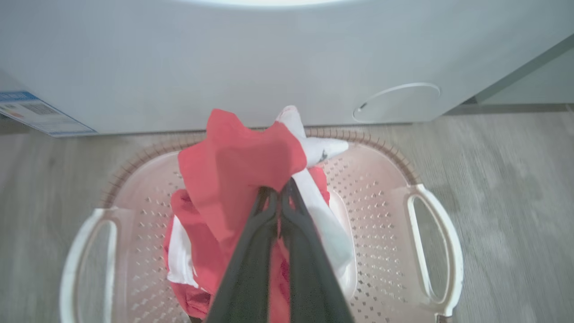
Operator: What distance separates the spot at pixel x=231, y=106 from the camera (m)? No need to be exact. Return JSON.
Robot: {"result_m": 0.28}
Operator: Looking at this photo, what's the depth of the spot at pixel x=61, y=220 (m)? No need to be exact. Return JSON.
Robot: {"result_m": 0.33}
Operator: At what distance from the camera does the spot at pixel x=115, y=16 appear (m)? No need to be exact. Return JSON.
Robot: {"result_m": 0.15}
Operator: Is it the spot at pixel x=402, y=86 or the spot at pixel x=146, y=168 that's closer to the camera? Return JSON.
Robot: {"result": "spot at pixel x=146, y=168"}
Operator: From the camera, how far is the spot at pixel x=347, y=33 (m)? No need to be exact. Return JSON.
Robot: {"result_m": 0.18}
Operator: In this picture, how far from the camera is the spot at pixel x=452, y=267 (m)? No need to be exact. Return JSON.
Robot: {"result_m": 0.18}
